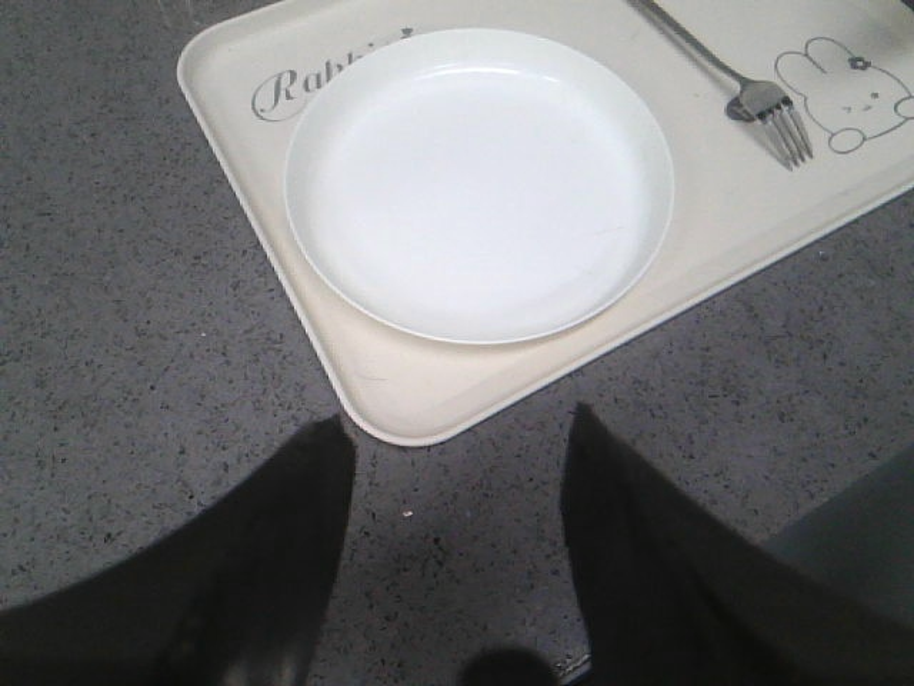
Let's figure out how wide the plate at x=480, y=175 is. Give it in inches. It measures about 7.3 inches.
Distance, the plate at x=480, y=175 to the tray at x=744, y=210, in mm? Around 132 millimetres.
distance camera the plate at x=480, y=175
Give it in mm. 355 millimetres, roughly.
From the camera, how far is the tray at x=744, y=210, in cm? I'd say 34.8 centimetres.
